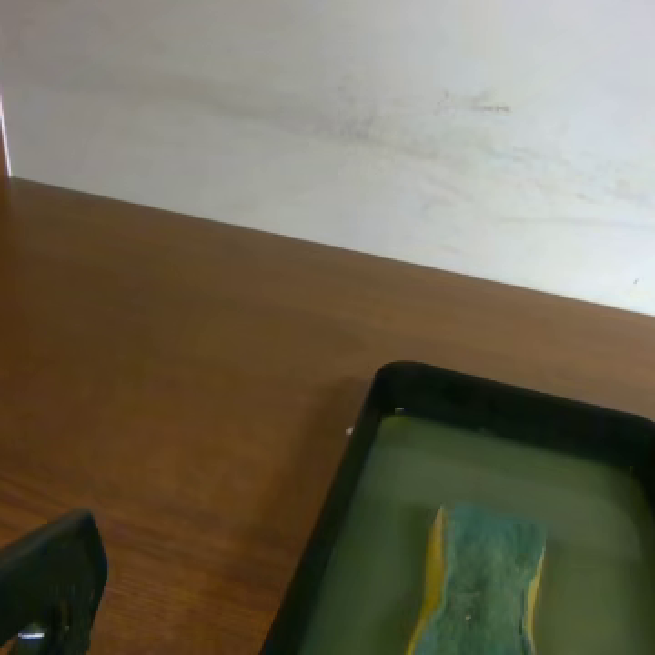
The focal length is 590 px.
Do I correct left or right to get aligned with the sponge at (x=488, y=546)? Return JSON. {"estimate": "right"}
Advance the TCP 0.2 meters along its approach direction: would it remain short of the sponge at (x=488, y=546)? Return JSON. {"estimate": false}
